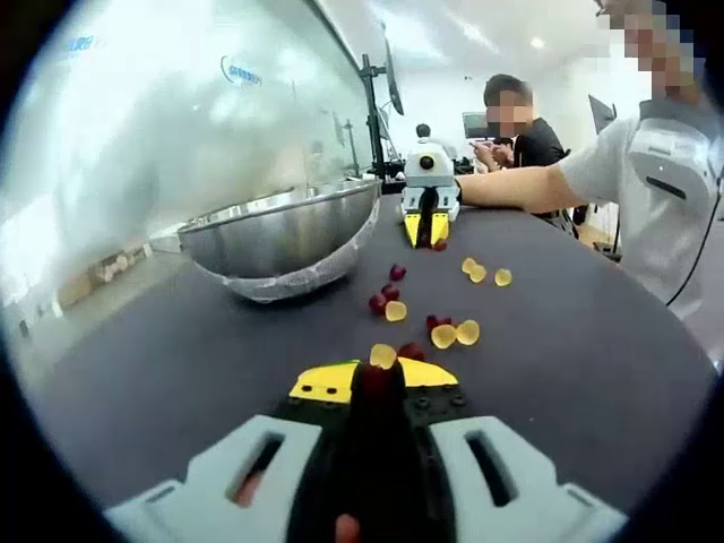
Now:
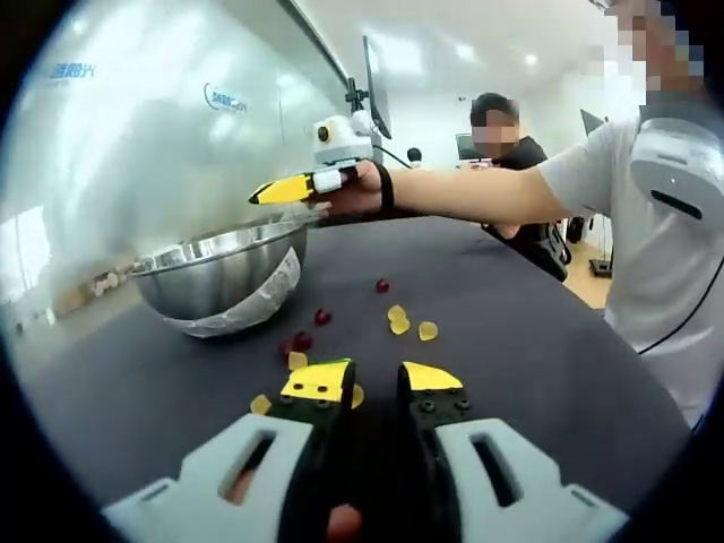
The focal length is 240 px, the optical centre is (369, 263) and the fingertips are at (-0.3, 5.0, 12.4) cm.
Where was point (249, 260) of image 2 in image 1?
[330, 211]
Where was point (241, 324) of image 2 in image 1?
[322, 279]
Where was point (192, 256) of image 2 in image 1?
[250, 212]
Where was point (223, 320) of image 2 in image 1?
[308, 275]
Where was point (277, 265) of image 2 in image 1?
[365, 216]
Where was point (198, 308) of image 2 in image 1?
[265, 265]
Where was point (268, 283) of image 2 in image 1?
[359, 234]
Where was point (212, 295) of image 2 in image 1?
[282, 250]
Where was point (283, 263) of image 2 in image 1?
[371, 214]
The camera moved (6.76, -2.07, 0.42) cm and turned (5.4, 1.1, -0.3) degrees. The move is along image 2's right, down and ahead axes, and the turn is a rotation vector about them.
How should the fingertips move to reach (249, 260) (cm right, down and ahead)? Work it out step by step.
Match in image 1: (330, 211)
Lens distortion: too large to triangulate
Estimated depth ~ 15.3 cm
Right of the camera ~ -8.4 cm
Down from the camera ~ -0.2 cm
Offset = (right, down, depth) - fingertips = (-8.4, -0.2, 15.3) - (-0.3, 5.0, 12.4) = (-8.1, -5.2, 2.9) cm
Is that point where the fingertips would close? no
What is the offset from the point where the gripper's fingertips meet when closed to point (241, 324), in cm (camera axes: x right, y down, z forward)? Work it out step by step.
Match in image 1: (322, 279)
Lens distortion: too large to triangulate
Estimated depth ~ 17.3 cm
Right of the camera ~ -10.5 cm
Down from the camera ~ 5.0 cm
Offset = (right, down, depth) - fingertips = (-10.5, 5.0, 17.3) - (-0.3, 5.0, 12.4) = (-10.2, 0.0, 4.9) cm
Is that point where the fingertips would close? no
